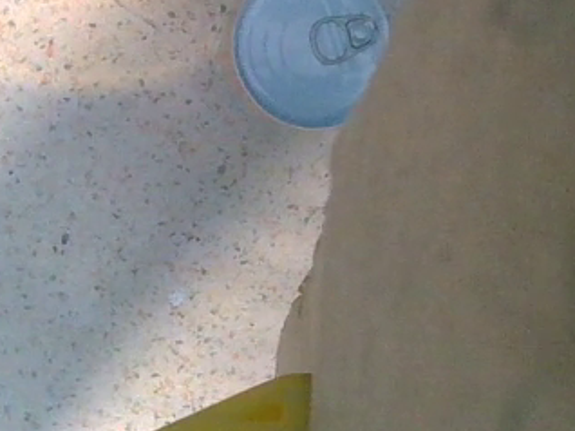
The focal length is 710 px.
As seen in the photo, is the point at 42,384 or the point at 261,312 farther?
the point at 261,312

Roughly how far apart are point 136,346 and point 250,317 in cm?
6.1

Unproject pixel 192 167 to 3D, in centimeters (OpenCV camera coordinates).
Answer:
(-4.9, -2.5, 36.9)

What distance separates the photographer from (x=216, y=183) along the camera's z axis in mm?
373

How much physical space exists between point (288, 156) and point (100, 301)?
12.2 cm

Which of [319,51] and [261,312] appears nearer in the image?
[319,51]

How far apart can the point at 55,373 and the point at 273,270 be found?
0.399 feet

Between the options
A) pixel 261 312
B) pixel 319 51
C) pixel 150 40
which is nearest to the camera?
pixel 319 51

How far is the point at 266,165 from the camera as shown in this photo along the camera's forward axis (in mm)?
379

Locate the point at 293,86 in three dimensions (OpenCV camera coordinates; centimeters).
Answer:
(0.3, -5.9, 31.5)

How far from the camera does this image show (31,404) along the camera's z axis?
0.363 m

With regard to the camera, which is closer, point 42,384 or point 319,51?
point 319,51

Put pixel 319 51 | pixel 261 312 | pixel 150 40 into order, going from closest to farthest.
1. pixel 319 51
2. pixel 150 40
3. pixel 261 312

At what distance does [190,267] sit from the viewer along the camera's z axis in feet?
1.232

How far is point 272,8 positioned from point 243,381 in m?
0.200

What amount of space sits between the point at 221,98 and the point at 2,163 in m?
0.112

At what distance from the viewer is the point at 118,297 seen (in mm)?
368

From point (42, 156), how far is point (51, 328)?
0.086 meters

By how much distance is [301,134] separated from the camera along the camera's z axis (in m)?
0.382

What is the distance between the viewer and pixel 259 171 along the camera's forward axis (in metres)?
0.379

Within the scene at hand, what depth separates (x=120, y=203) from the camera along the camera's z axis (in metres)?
0.362

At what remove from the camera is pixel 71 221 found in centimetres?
35.6

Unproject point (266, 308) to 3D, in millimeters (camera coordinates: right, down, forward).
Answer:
(-11, 50, 389)
